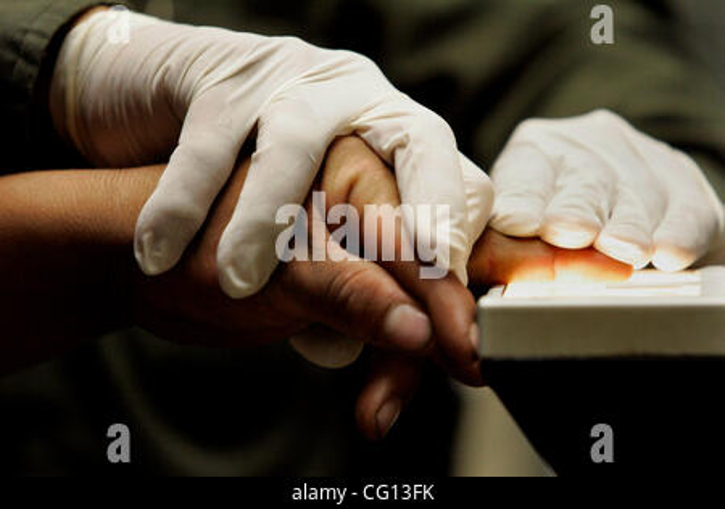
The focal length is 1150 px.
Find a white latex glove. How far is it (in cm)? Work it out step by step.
Location: (219, 118)
Edges: (52, 89), (487, 205)
Apparent size = sqrt((487 - 52)^2 + (205 - 89)^2) = 450 px
Actual size ≈ 17.0 cm
Distance from the camera = focal length * actual size / apparent size = 1150 * 17.0 / 450 = 43.4 cm
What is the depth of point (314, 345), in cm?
45.6
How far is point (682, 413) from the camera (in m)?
0.363
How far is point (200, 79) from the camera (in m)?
0.446
